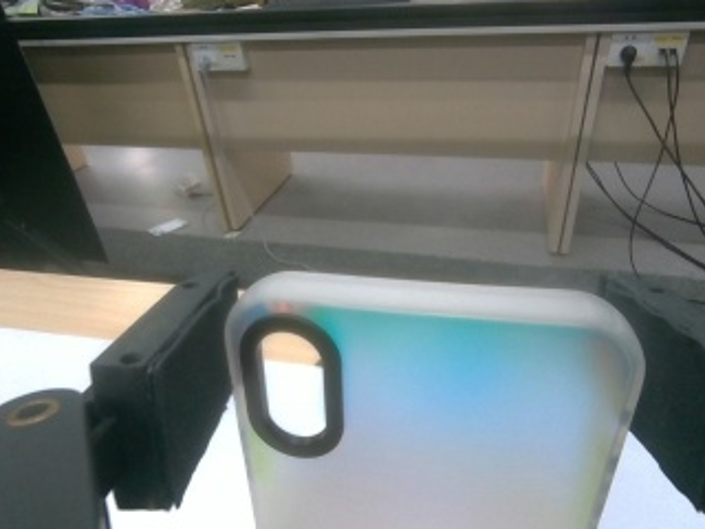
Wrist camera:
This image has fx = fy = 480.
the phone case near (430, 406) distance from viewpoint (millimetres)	82
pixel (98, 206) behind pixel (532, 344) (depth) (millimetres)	2104
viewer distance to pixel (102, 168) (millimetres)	2577
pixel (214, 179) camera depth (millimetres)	1745
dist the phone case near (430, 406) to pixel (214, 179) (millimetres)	1770
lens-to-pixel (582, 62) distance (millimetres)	1247
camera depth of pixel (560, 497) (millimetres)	86
